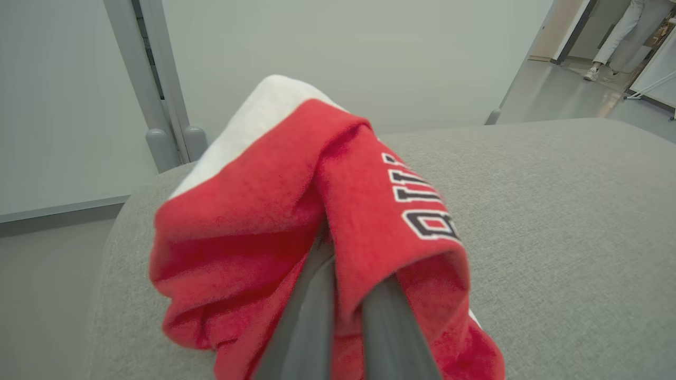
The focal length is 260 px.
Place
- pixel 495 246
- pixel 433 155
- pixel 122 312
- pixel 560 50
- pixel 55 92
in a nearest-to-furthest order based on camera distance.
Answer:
pixel 122 312, pixel 495 246, pixel 433 155, pixel 55 92, pixel 560 50

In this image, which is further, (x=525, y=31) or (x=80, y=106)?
(x=525, y=31)

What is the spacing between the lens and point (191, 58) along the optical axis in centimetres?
47.2

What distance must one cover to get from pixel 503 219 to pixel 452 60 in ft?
2.014

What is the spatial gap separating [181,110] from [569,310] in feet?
2.114

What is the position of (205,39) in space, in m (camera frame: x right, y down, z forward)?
(-0.239, -0.273, 0.462)

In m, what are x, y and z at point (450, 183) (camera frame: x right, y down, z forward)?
(0.132, -0.007, 0.300)

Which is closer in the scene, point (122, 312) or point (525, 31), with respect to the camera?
point (122, 312)

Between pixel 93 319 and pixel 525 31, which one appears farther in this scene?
pixel 525 31

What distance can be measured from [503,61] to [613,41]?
3.230 metres

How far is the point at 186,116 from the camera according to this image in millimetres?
531

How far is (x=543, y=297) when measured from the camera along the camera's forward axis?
7.80 inches

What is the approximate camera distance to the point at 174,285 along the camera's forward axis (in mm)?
112

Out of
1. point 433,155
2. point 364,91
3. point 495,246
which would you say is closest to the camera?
point 495,246

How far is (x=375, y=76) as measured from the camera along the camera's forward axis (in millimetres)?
648

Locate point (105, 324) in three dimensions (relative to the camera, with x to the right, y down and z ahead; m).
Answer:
(-0.164, 0.096, 0.175)

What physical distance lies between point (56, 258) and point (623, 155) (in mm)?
1134

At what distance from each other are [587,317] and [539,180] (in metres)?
0.188

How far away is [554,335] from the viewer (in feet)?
0.576

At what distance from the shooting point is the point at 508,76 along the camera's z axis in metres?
0.839

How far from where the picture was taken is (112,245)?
22.9 cm

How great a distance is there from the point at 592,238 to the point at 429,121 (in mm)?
631

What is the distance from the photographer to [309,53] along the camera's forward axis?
1.805ft
